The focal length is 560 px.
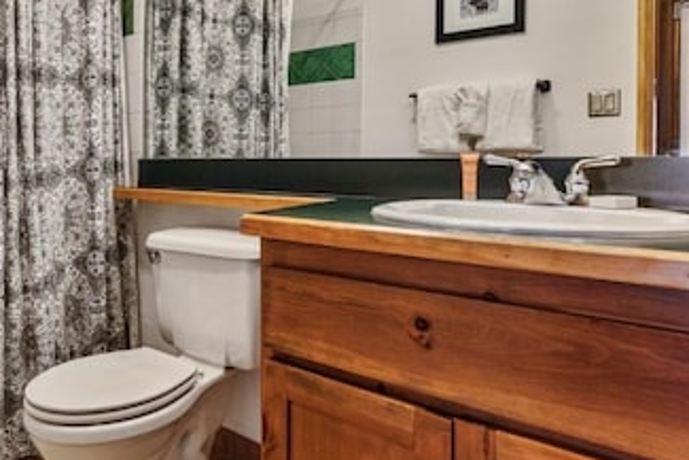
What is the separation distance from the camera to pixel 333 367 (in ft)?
3.13

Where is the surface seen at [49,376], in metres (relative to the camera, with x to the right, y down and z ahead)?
(-0.73, 0.36, 1.33)

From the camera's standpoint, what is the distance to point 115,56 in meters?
1.78

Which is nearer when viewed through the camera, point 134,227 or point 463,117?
point 463,117

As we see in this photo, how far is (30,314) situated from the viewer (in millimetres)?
1628

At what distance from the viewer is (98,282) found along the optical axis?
180 centimetres

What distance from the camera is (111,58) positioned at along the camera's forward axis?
1.75 metres

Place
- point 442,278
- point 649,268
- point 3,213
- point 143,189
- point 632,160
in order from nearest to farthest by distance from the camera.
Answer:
point 649,268
point 442,278
point 632,160
point 3,213
point 143,189

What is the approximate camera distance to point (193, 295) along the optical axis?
1451 millimetres

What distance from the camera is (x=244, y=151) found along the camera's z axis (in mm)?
1777

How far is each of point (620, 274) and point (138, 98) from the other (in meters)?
1.65

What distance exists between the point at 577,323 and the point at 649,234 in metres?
0.17

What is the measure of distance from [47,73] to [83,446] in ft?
3.55

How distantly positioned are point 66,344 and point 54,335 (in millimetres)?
69

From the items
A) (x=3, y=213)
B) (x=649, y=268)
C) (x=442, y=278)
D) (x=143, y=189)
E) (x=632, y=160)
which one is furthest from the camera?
(x=143, y=189)

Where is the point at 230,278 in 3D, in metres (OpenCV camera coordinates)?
(-0.30, 0.12, 1.39)

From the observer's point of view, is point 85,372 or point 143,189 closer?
point 85,372

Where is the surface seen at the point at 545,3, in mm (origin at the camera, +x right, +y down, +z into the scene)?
(433, -506, 1254)

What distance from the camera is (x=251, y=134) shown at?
175 centimetres

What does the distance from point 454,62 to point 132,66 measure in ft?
3.82

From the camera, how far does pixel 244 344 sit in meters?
1.42

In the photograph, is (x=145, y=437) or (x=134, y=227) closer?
(x=145, y=437)

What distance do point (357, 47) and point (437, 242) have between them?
0.87 meters
